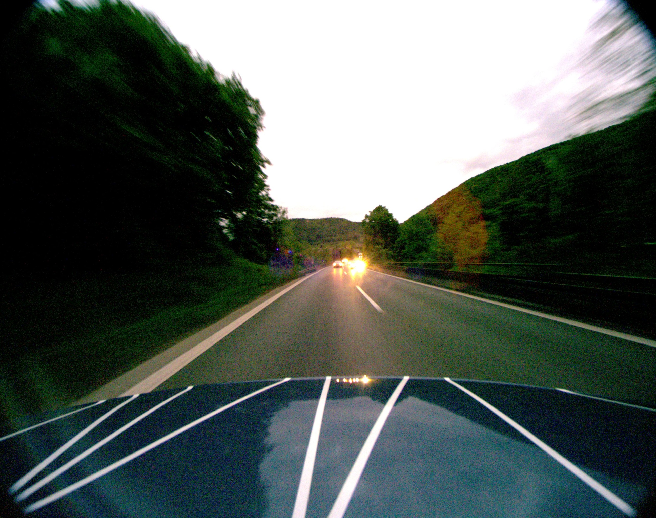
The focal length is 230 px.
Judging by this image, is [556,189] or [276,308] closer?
[276,308]

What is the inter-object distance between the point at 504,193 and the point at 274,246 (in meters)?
42.1

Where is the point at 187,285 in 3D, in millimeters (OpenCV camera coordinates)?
(-6742, 1138, 10951)

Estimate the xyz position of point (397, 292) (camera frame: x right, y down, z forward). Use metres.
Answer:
(3.20, 1.43, 10.80)

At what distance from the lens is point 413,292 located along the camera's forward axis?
34.2ft

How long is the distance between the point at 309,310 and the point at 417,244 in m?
43.8

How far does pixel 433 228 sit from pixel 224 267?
4267 cm

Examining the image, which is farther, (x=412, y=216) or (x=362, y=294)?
(x=412, y=216)

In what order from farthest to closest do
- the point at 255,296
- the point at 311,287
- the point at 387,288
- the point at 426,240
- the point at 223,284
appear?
1. the point at 426,240
2. the point at 311,287
3. the point at 387,288
4. the point at 223,284
5. the point at 255,296

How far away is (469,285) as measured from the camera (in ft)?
30.6

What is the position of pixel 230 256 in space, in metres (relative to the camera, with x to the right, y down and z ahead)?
(-7.91, -0.39, 18.48)

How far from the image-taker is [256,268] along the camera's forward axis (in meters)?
19.7

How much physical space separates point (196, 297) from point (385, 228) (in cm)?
6028

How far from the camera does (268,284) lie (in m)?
12.7

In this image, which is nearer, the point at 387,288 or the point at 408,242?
the point at 387,288

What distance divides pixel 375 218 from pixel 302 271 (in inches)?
1753

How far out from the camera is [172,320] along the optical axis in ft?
21.0

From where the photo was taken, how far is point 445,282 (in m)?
11.5

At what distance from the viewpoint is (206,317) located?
6.41 metres

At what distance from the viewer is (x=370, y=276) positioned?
2119cm

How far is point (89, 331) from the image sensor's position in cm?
526

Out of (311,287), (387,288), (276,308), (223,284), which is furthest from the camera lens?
(311,287)

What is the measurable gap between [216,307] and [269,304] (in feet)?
6.09
